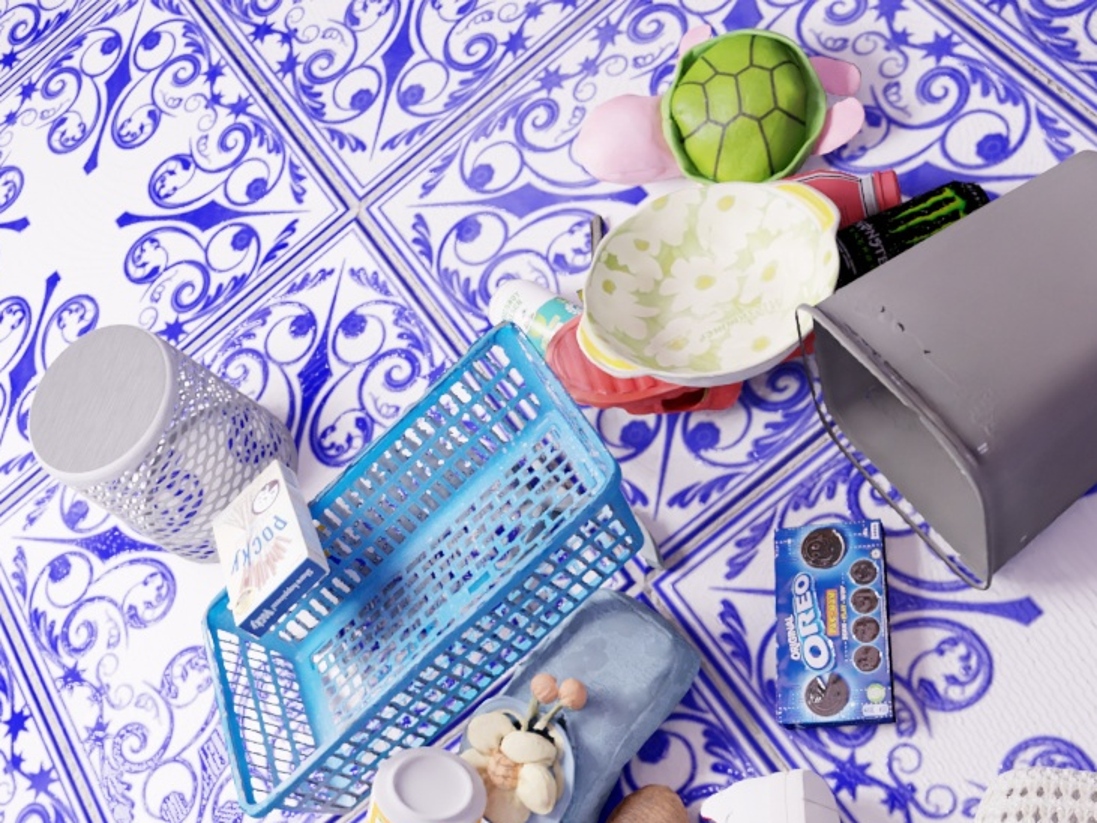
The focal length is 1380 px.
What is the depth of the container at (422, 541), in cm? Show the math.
Endpoints: (233, 764), (588, 421)
Physical size ~ 37.5 cm
Apparent size = sqrt((588 - 233)**2 + (764 - 421)**2) = 494 px
Distance = focal length * physical size / apparent size = 1380 * 37.5 / 494 = 104.8 cm
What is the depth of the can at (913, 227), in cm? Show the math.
Endpoints: (837, 280), (988, 195)
Physical size ~ 13.3 cm
Apparent size = sqrt((988 - 837)**2 + (280 - 195)**2) = 173 px
Distance = focal length * physical size / apparent size = 1380 * 13.3 / 173 = 106.1 cm
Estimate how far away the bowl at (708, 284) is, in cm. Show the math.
Endpoints: (584, 287), (835, 287)
Physical size ~ 18.9 cm
Apparent size = 835 - 584 = 251 px
Distance = focal length * physical size / apparent size = 1380 * 18.9 / 251 = 103.9 cm
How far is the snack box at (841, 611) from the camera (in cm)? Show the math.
Endpoints: (825, 520), (836, 724)
Physical size ~ 14.8 cm
Apparent size = sqrt((836 - 825)**2 + (724 - 520)**2) = 204 px
Distance = focal length * physical size / apparent size = 1380 * 14.8 / 204 = 100.1 cm
